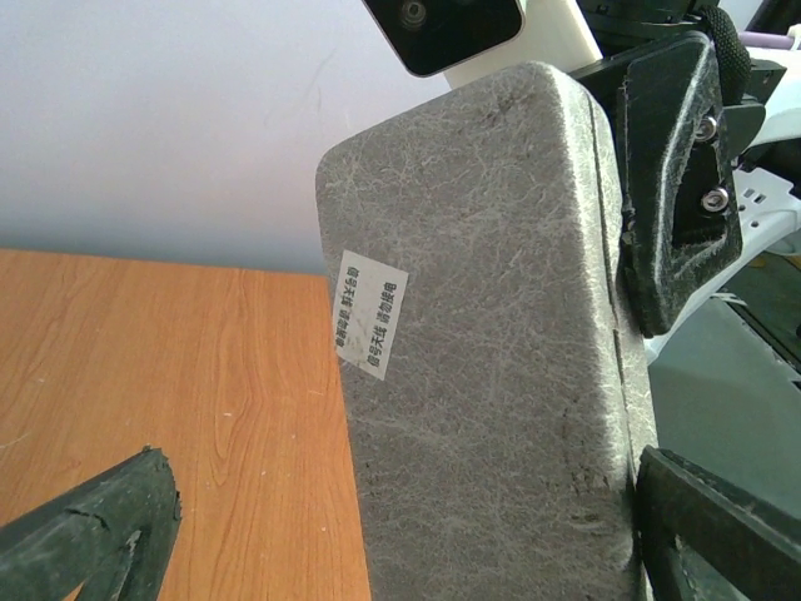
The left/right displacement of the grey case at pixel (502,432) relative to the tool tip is 0.02 m to the right.
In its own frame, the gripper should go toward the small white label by 0.01 m to the left and 0.03 m up.
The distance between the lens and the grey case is 0.10 m.
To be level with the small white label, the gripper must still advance 0.03 m.
